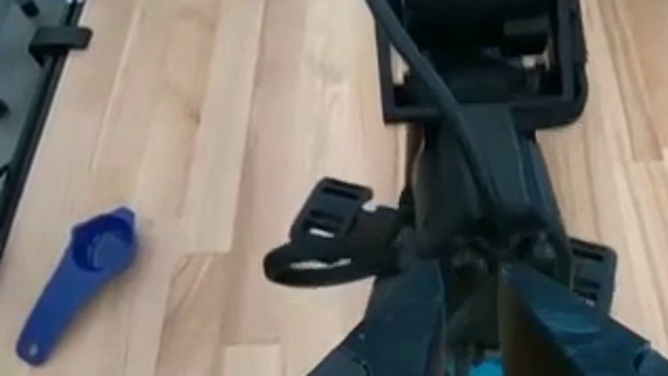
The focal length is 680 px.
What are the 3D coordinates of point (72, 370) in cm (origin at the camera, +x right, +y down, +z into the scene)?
(-19.5, 13.8, 54.2)

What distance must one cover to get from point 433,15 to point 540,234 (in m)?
0.094

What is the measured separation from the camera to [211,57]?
2.272 ft

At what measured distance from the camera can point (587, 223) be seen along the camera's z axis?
0.542m

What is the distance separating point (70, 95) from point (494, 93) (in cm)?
53.4

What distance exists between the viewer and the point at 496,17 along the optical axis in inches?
10.29

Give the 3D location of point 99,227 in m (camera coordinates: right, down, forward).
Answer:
(-0.189, 0.032, 0.583)

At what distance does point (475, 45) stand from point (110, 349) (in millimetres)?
400

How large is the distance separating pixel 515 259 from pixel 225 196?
0.394 metres

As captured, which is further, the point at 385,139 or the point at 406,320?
the point at 385,139

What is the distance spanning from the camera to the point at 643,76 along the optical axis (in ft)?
2.003

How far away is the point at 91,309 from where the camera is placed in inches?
22.28

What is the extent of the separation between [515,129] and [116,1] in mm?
605

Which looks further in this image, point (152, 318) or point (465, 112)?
point (152, 318)

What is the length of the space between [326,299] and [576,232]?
8.26 inches

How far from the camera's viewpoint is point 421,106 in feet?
0.874

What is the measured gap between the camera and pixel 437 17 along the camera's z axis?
0.859ft

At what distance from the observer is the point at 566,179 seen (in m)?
0.566

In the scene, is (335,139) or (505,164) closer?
(505,164)

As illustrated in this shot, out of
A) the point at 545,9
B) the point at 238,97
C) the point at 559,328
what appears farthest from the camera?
the point at 238,97

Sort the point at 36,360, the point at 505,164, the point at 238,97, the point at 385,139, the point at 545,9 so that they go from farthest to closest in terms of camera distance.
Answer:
the point at 238,97
the point at 385,139
the point at 36,360
the point at 545,9
the point at 505,164

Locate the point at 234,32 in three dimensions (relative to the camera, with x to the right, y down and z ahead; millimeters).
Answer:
(-99, -159, 706)

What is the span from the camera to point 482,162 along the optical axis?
23.7 cm
